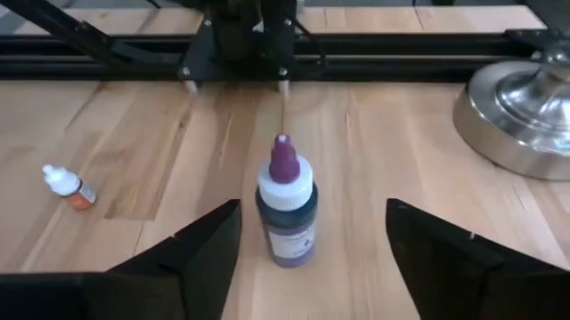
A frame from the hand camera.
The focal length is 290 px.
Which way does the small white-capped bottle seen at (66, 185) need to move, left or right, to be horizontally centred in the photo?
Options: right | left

right

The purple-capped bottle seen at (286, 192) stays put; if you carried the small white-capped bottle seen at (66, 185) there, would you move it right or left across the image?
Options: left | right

right

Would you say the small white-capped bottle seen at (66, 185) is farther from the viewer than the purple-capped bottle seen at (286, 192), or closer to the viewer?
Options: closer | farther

farther

